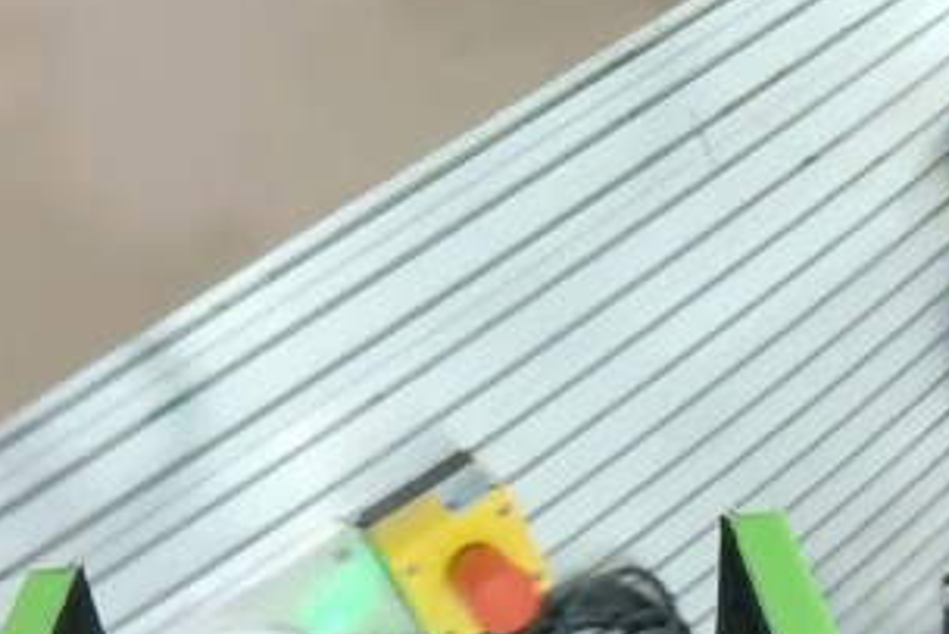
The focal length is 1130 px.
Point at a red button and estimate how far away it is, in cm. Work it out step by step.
Pixel: (504, 598)
Endpoints: (459, 555), (530, 625)
Size in the image = sqrt((530 - 459)^2 + (625 - 555)^2) = 100 px
Physical size: about 5.2 cm
Depth = focal length * physical size / size in the image = 1130 * 5.2 / 100 = 58.8 cm
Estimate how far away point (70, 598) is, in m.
0.139
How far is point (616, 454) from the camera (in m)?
0.673
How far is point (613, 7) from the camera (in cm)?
46.5
